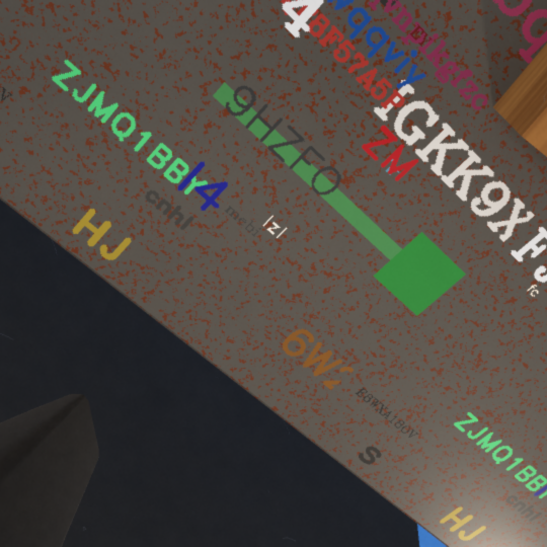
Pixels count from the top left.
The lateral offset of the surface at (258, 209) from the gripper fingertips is 4.5 centimeters left.
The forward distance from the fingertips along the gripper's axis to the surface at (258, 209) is 12.4 centimeters.
